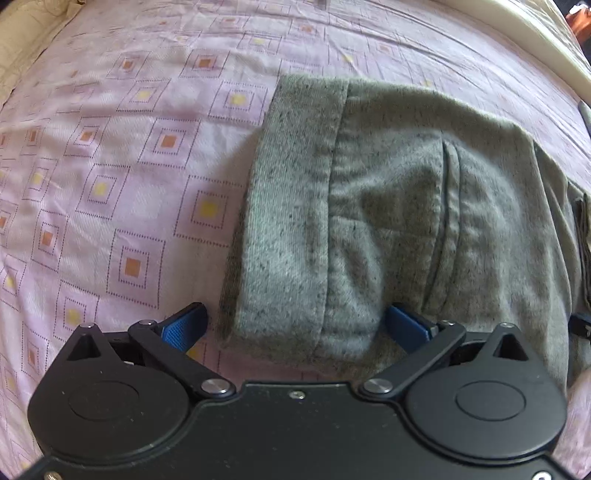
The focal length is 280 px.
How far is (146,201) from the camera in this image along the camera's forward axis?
6.05 inches

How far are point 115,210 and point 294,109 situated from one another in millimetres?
127

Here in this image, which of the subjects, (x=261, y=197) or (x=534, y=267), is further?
(x=534, y=267)

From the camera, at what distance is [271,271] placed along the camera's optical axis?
11.7 cm

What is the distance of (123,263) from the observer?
14.2 cm

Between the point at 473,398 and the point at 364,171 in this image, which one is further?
the point at 364,171

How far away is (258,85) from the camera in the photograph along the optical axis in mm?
189

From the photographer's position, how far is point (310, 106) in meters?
0.139

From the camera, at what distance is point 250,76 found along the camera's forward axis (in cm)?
19.1

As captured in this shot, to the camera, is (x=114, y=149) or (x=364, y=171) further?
(x=114, y=149)

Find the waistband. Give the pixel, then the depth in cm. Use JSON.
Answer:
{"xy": [288, 206], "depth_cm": 12.6}

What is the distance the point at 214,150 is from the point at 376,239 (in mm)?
116

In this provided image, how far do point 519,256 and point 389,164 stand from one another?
0.412ft

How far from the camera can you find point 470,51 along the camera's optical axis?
264mm

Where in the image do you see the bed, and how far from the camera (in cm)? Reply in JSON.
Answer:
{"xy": [110, 165], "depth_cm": 15.8}

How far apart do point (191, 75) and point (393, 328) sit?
0.766 ft

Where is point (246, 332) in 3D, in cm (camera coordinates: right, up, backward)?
(-2.2, -3.8, -11.1)

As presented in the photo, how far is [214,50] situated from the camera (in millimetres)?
198

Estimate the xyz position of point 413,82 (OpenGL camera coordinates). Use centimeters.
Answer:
(11.1, 15.2, -21.5)
